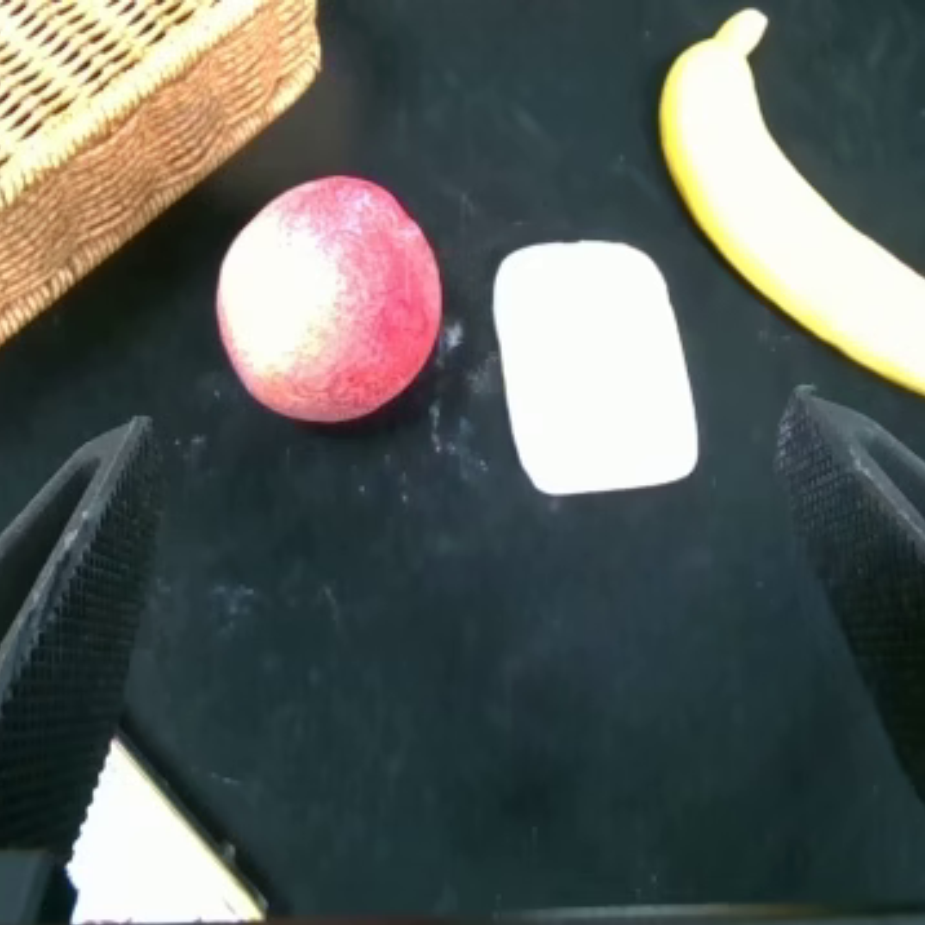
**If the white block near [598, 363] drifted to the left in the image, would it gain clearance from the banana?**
yes

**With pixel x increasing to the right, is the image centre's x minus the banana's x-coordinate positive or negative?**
negative

